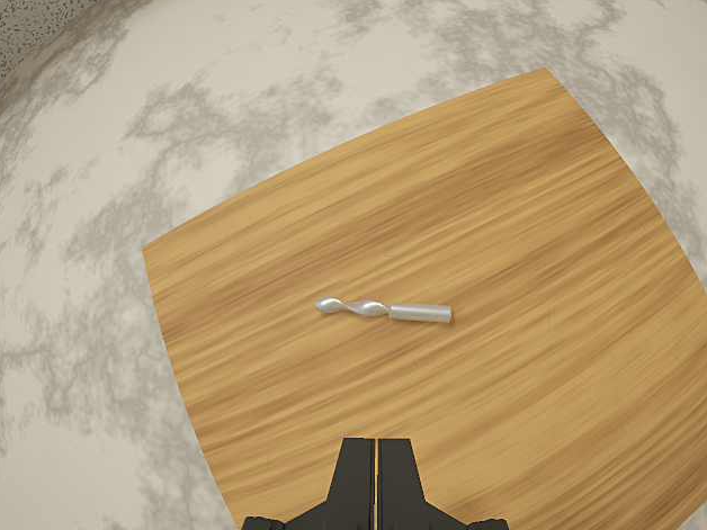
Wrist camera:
**need to line up on the point at (691,493), how much each way
(in inches) Return JSON. Use signs: + is right and down.**
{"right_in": 7.6, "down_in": 4.2}

**Estimate the distance from the fingertips to the drill bit @ (391,310). (in inches) Return JSON.**
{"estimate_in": 4.3}

**How should I move — left/right, up/down — so the gripper aims at the point at (593,146)? (in inches) Return JSON. Positive means right and down.**
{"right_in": 5.7, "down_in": -3.3}

**How far are the fingers' ends from the point at (399,178)? (in inches) Return JSON.**
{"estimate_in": 6.8}

**How much farther forward along the tool axis is the point at (691,493) than the fingertips? (in inches) Return JSON.**
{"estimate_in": 1.4}

**How far forward is the point at (593,146), measured from the fingertips along where the gripper points? (in inches) Return JSON.**
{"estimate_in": 6.7}

